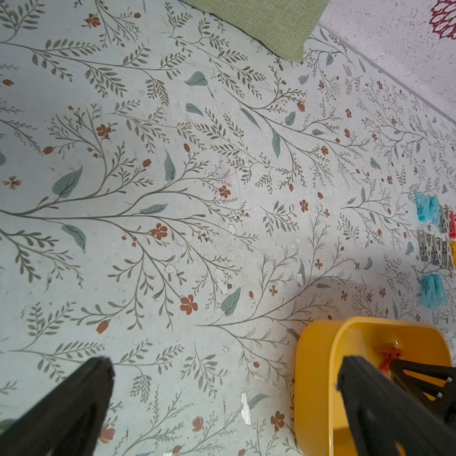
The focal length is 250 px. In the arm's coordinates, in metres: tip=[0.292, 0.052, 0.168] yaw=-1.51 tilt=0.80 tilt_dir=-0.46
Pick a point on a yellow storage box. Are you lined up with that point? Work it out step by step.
Yellow storage box: at (314, 379)
Spot straight below the gripper: (150, 316)
Offset right in the picture ≈ 0.169 m
Offset up in the picture ≈ -0.066 m
Picture right, in the arm's axes = (cos(yaw), sin(yaw)) = (cos(-1.51), sin(-1.51)) = (0.061, -0.998)
Picture up, in the arm's axes = (-sin(yaw), cos(yaw)) = (0.998, 0.061)
Move = offset right · picture right + offset up · picture up = 0.169 · (0.061, -0.998) + (-0.066) · (0.998, 0.061) = (-0.056, -0.173) m
Goal = tip + move = (0.292, 0.052) + (-0.056, -0.173) = (0.236, -0.121) m
Distance to move = √((-0.056)² + (-0.173)²) = 0.182 m
Lined up (within 0.02 m)? 0.182 ≥ 0.02, so no
